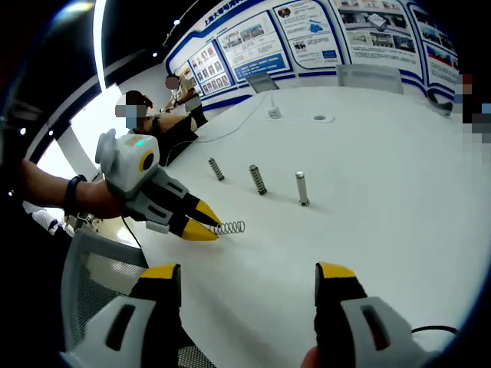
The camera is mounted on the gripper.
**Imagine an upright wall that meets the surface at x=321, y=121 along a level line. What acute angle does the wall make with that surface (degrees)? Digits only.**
90

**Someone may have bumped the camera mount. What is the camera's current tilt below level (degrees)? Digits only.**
36

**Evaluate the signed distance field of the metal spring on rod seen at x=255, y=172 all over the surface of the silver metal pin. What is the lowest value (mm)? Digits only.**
67

